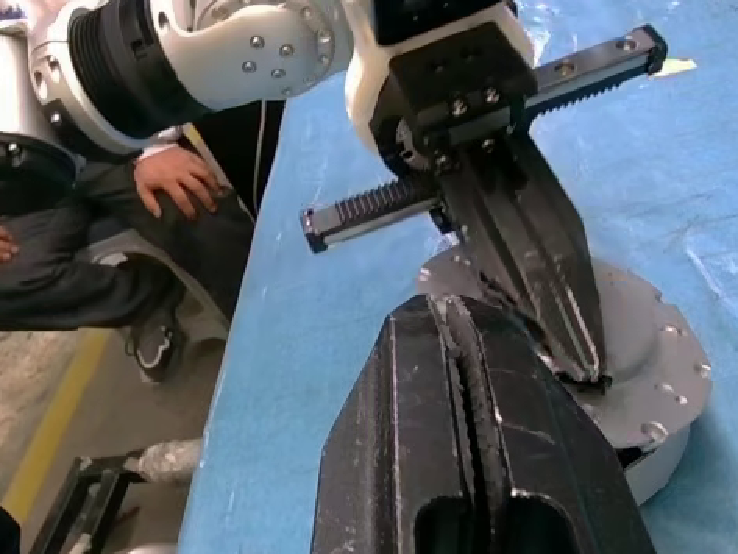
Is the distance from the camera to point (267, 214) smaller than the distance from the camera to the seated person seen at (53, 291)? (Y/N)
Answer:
Y
